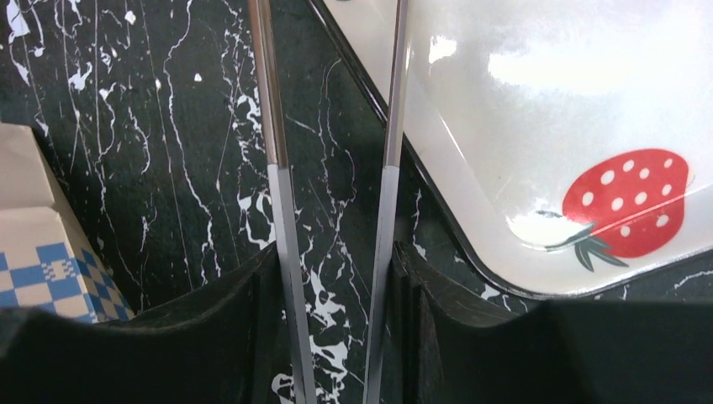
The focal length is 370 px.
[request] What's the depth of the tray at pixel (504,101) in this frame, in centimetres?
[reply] Approximately 16.4 cm.
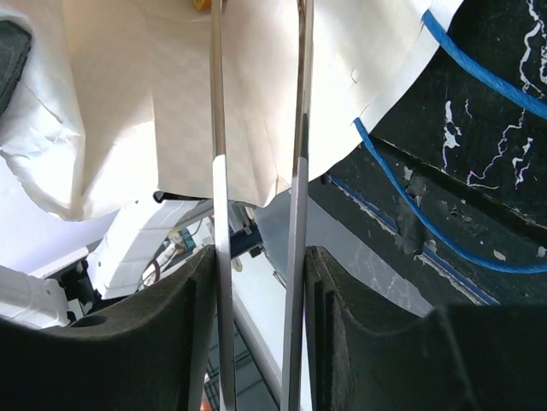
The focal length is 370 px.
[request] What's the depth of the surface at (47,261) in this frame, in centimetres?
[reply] Approximately 75.8 cm.
